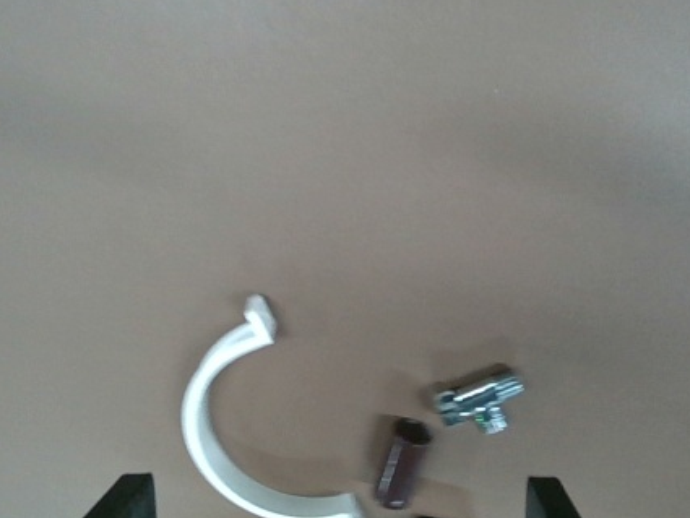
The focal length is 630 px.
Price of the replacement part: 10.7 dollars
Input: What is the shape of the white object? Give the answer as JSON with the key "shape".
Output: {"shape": "C-shaped arc"}
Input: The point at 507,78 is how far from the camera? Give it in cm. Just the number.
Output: 37.3
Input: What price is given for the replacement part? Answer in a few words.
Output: 10.7 dollars
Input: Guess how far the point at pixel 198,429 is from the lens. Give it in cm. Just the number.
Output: 45.4
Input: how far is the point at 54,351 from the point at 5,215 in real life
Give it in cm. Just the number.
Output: 10.3
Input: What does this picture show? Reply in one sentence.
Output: A white curved piece, a dark brown cylinder and a shiny metal fitting lie on a plain brownish-grey surface, with two dark gripper tips at the bottom edge.
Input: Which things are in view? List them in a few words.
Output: White curved piece, dark cylinder, metal fitting, gripper tips
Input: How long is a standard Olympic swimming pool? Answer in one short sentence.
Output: A standard Olympic swimming pool is 50 metres long.
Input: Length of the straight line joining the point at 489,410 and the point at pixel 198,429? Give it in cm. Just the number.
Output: 20.7
